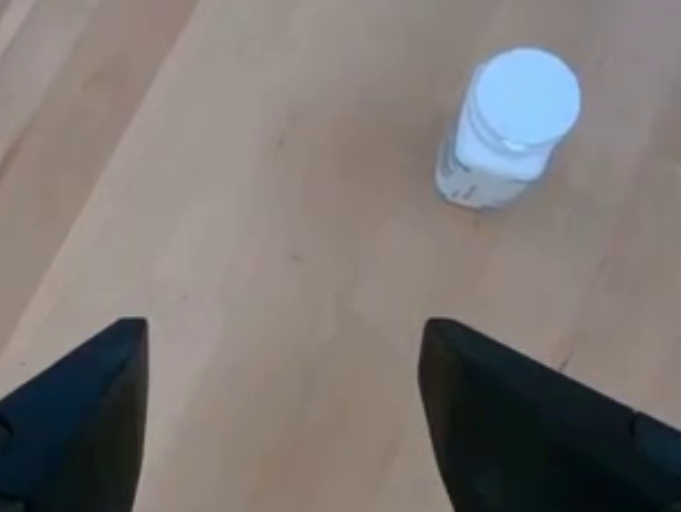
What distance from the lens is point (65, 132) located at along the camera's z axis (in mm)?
367

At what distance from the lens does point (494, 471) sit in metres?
0.09

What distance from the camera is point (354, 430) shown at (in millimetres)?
352

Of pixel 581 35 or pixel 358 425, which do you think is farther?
pixel 581 35

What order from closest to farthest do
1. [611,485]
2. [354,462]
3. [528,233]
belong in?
[611,485] < [354,462] < [528,233]

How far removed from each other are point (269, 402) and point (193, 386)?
0.120 ft

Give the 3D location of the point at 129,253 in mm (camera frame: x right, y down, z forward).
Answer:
(-105, -1, 358)

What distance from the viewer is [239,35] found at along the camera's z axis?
0.38 metres

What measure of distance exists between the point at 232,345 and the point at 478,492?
0.895ft

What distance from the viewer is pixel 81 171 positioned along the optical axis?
36.4 cm

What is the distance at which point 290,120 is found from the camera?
0.38m

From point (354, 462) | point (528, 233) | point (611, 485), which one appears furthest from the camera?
point (528, 233)

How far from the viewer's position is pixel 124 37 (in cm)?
37.8

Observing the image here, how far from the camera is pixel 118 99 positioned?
37.2 cm

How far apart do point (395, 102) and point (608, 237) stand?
0.393 ft

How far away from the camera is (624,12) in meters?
0.40

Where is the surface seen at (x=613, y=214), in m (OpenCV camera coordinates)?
(0.127, -0.020, 0.378)

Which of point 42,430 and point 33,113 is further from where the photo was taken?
point 33,113

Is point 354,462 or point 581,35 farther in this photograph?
point 581,35

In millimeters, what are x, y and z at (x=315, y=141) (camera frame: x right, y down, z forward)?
(-14, -58, 375)

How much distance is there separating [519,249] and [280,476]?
15.5 centimetres

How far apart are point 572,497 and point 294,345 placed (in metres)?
0.29

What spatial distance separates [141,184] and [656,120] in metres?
0.26
